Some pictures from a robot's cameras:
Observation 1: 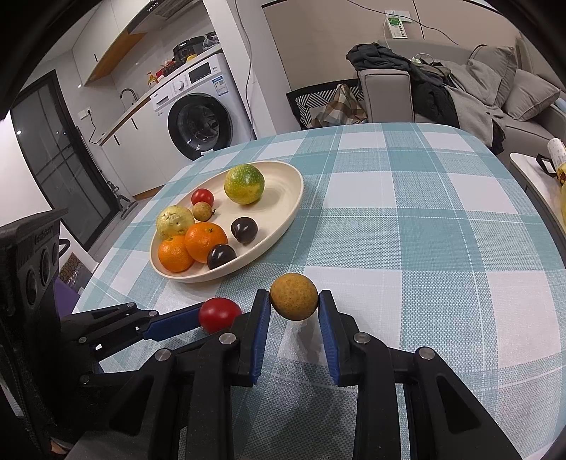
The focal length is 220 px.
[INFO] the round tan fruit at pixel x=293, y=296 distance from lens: 4.4 inches
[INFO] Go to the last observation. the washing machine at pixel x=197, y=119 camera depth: 49.4 inches
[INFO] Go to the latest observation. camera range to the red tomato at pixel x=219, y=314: 5.2 inches
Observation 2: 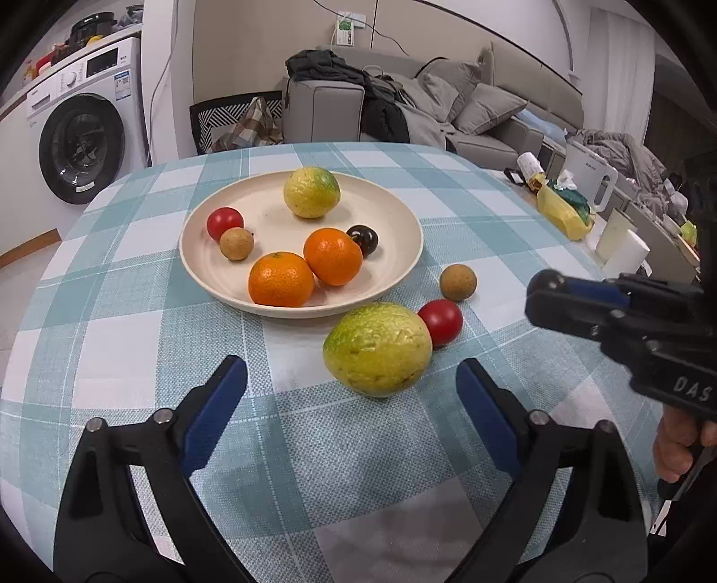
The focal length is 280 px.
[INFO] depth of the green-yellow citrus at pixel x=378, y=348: 4.5 inches
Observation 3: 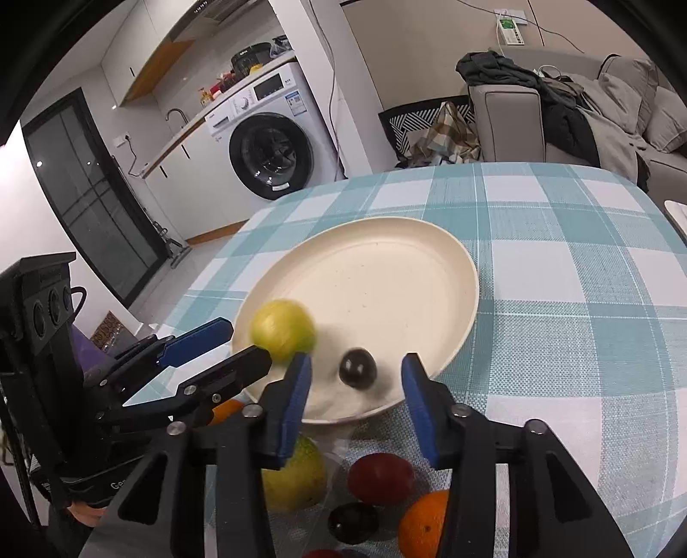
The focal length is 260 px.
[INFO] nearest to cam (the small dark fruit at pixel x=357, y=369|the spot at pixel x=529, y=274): the small dark fruit at pixel x=357, y=369
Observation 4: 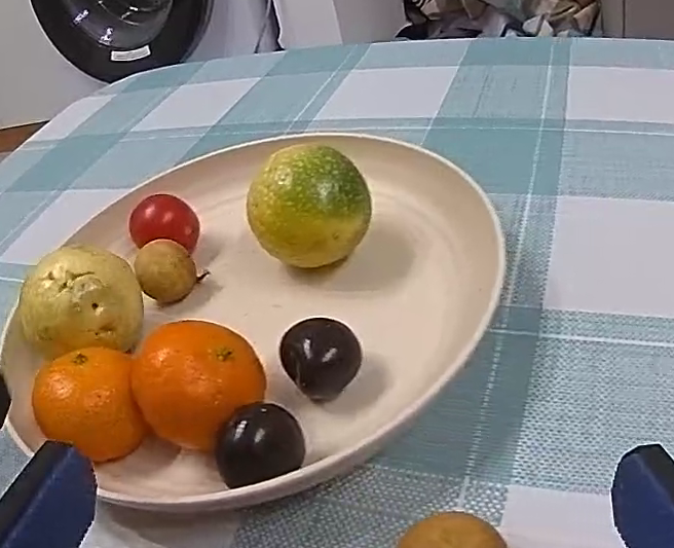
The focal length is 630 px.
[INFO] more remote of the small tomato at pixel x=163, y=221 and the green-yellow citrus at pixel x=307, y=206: the small tomato
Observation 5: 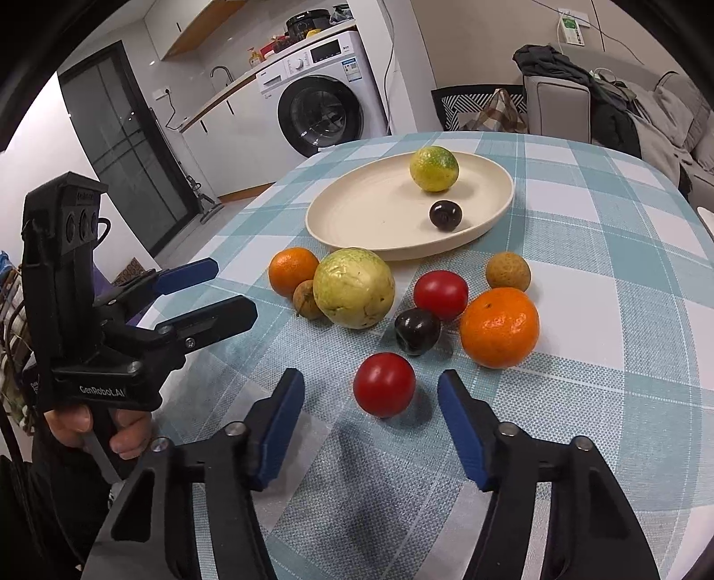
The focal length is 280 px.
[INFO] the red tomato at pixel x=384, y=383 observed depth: 4.4 inches
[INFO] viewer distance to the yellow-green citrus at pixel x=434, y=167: 8.7 inches
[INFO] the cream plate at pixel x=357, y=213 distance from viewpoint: 10.5 inches
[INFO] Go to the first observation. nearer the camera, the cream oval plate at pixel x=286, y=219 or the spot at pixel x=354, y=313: the spot at pixel x=354, y=313
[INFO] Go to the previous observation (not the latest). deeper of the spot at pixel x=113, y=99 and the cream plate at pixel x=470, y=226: the spot at pixel x=113, y=99
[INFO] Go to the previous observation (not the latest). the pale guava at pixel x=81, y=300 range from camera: 8.2 inches
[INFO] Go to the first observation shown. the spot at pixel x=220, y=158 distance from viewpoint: 17.9 inches
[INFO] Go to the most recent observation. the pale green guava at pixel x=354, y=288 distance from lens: 5.5 inches
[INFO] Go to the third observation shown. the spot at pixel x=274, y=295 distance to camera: 9.8 inches
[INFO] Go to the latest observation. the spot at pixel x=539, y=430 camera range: 4.0 inches
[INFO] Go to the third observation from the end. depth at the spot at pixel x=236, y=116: 38.5 inches
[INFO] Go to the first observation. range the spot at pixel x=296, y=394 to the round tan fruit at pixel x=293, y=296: 2.5 inches
